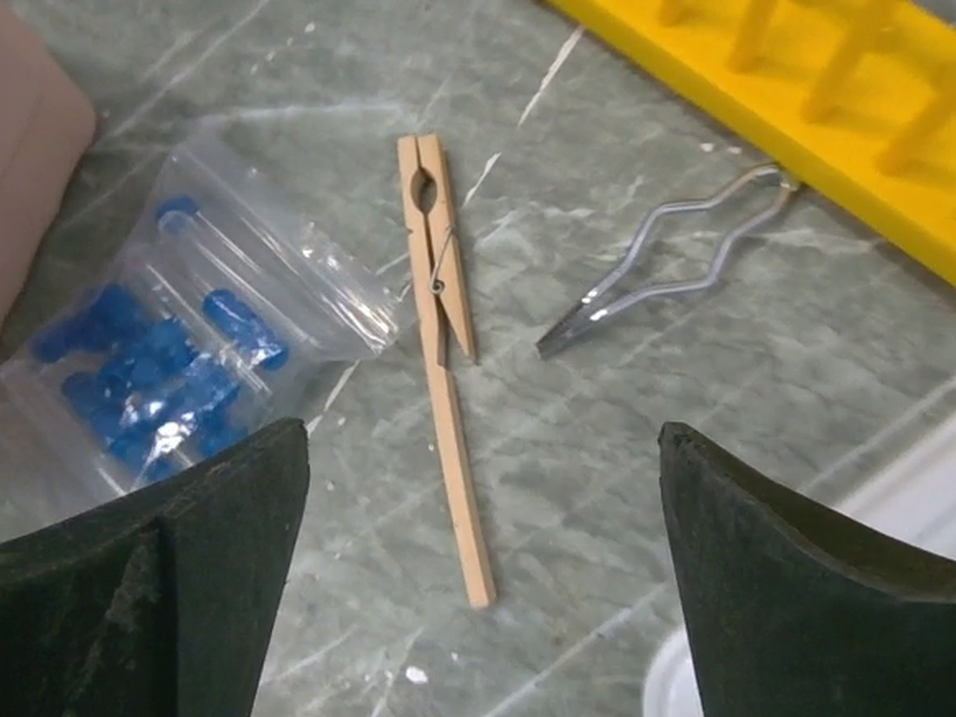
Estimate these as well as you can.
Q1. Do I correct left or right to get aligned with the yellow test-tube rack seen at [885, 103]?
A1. Right

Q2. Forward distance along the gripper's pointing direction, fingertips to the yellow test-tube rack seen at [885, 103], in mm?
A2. 146 millimetres

